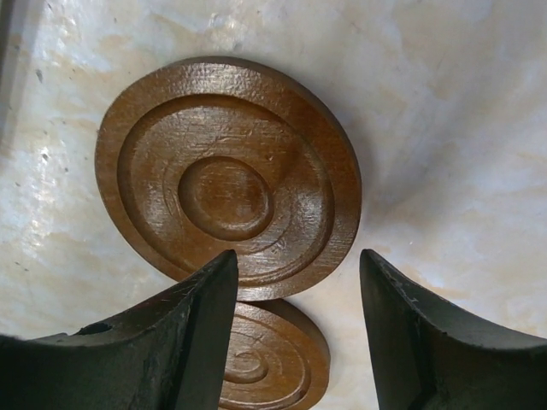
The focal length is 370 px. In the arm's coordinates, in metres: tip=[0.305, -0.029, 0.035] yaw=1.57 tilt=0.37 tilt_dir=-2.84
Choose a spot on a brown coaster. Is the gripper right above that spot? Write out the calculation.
Brown coaster: at (228, 174)
Spot straight below the gripper: (301, 242)
Error right in the image ≈ -0.031 m
Error up in the image ≈ 0.028 m
Image right, in the arm's axes = (cos(yaw), sin(yaw)) = (cos(1.57), sin(1.57)) = (0.001, 1.000)
Image up, in the arm's axes = (-sin(yaw), cos(yaw)) = (-1.000, 0.001)
Move = error right · image right + error up · image up = -0.031 · (0.001, 1.000) + 0.028 · (-1.000, 0.001) = (-0.028, -0.031) m
New position = tip + move = (0.305, -0.029) + (-0.028, -0.031) = (0.277, -0.060) m
Length of the move = √((-0.028)² + (-0.031)²) = 0.042 m
Lined up (within 0.02 m)? 0.042 ≥ 0.02, so no
